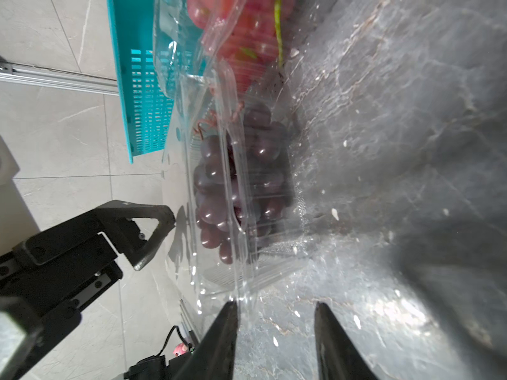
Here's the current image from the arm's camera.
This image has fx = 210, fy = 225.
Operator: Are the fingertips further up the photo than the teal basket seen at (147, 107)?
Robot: no
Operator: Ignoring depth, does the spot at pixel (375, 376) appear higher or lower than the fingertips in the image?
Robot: lower
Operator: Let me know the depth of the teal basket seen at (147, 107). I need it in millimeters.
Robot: 300 millimetres
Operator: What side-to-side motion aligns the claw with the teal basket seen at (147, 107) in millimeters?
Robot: 187 millimetres left
